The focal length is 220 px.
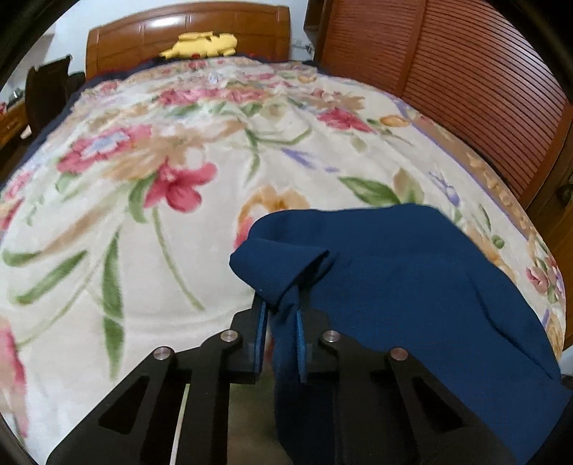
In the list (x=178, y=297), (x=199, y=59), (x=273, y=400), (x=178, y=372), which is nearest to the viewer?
(x=178, y=372)

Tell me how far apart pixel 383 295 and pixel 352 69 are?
3.955 feet

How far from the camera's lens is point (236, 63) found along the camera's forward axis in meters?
0.840

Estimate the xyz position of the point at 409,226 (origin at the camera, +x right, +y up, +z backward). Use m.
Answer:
(0.129, 0.013, -0.196)

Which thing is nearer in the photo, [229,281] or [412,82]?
[229,281]

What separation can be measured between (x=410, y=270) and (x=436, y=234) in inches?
2.64

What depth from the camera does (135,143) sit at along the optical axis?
28.9 cm

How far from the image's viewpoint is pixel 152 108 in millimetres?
413

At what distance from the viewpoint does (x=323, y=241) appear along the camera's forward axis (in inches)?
7.18

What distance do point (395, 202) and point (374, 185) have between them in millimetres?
37

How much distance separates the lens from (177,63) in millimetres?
782

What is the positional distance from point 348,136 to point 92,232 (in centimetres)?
41.3

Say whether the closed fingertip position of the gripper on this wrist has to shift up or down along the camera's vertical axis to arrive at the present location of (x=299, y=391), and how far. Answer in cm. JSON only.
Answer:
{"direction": "down", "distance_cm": 4.3}

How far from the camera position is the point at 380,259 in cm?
16.7

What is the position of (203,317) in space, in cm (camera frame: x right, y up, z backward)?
(-5.5, -5.5, -14.4)

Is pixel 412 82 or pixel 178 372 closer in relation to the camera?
pixel 178 372

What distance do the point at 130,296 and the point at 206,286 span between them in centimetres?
6.6

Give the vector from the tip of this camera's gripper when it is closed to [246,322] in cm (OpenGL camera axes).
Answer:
(-1.5, -0.1, 4.0)

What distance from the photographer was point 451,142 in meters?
0.403

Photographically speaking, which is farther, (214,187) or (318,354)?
(214,187)

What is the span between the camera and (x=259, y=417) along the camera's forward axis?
0.104 meters

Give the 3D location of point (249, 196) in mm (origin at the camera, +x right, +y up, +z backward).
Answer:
(-33, 45, -227)

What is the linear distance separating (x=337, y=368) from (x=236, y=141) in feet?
1.026

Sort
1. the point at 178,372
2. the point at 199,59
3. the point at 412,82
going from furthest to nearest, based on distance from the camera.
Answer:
the point at 199,59, the point at 412,82, the point at 178,372

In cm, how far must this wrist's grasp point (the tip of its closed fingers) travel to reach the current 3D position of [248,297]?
3.8

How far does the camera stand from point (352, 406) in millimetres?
46

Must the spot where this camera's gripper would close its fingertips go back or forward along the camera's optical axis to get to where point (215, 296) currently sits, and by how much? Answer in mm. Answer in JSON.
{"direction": "forward", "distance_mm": 25}
